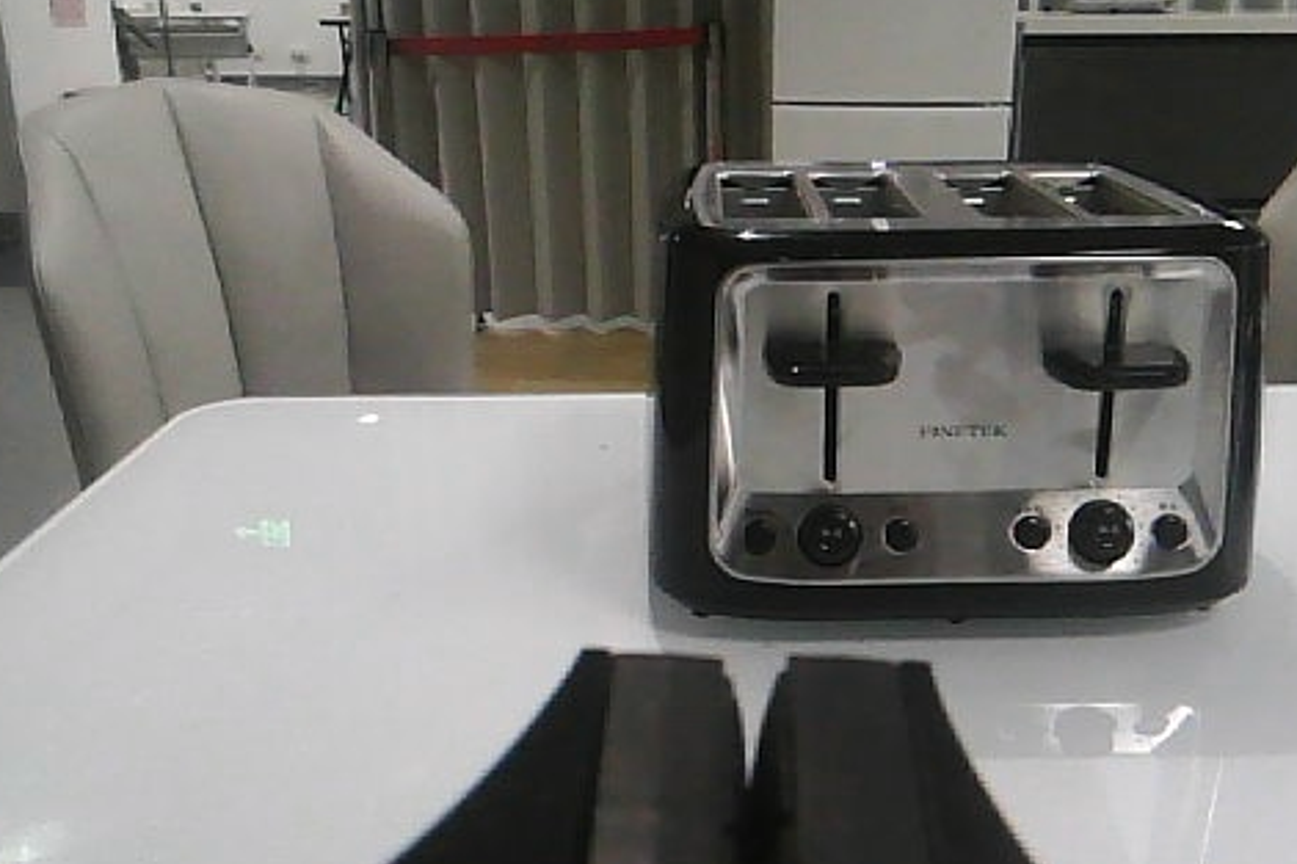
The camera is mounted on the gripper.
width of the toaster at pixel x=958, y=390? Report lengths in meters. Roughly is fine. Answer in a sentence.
For the toaster at pixel x=958, y=390, the width is 0.25 m.
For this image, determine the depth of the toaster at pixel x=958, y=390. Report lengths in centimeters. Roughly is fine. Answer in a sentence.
The toaster at pixel x=958, y=390 has a depth from the camera of 56 cm.
